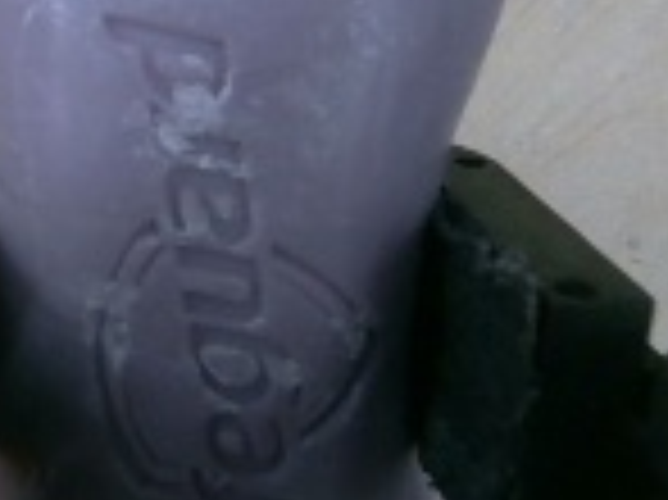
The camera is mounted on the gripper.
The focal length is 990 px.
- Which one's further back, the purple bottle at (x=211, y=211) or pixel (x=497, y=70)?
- pixel (x=497, y=70)
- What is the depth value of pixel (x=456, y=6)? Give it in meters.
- 0.068 meters
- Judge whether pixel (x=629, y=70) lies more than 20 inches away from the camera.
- no
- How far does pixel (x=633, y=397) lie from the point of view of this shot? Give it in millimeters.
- 74 millimeters
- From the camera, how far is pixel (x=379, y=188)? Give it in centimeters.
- 7.0 centimeters
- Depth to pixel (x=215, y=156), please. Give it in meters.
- 0.065 meters
